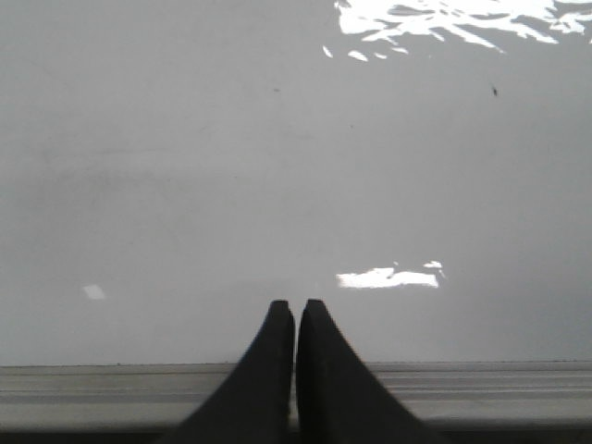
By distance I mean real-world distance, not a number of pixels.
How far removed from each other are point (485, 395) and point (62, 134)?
177mm

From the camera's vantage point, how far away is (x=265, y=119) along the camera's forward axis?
17.7 centimetres

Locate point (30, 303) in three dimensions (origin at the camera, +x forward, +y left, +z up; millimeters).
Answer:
(168, 97, -37)

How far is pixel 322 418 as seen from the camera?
67mm

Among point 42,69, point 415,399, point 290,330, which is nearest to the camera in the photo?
point 290,330

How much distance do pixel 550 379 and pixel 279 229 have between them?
102 mm

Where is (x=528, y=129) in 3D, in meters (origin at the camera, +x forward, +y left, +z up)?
(0.174, -0.087, 0.028)

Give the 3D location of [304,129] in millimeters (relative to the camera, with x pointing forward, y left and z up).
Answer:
(176, -3, 29)

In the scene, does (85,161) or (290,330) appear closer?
(290,330)

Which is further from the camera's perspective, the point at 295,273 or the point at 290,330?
the point at 295,273

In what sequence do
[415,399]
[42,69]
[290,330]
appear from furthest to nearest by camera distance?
1. [42,69]
2. [415,399]
3. [290,330]

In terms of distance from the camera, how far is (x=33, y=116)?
0.18 metres

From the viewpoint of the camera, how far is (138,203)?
0.569 feet

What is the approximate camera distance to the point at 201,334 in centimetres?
16.5

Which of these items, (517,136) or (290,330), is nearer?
(290,330)

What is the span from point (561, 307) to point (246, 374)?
132 mm

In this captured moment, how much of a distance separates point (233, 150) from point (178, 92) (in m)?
0.03

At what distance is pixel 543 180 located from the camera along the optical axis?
6.73 inches

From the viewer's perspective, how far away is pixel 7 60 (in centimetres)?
18.1

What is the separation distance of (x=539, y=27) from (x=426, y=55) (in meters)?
0.04

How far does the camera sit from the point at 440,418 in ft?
0.47

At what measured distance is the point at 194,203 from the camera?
0.569 feet

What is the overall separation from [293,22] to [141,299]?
0.12m
